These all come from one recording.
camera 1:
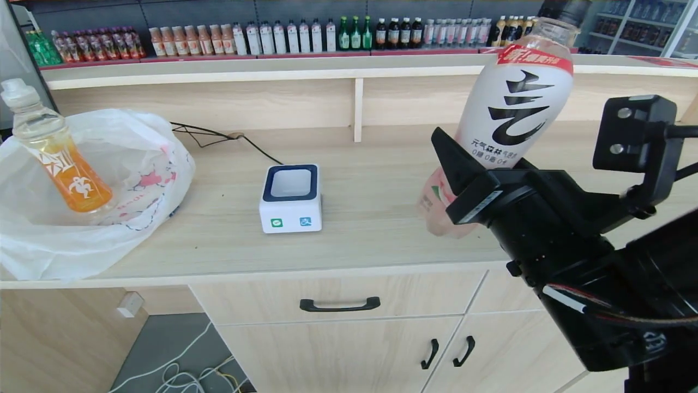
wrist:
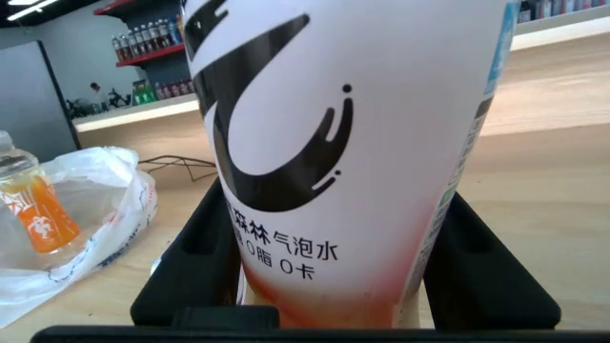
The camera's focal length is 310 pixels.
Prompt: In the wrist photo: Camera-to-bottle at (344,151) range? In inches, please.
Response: around 2.3 inches

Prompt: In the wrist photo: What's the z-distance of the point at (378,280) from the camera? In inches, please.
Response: around 2.9 inches

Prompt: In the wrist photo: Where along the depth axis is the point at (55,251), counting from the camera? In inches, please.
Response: around 21.0 inches

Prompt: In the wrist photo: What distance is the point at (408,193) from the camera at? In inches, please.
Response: around 2.5 inches

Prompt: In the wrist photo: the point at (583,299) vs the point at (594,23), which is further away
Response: the point at (594,23)

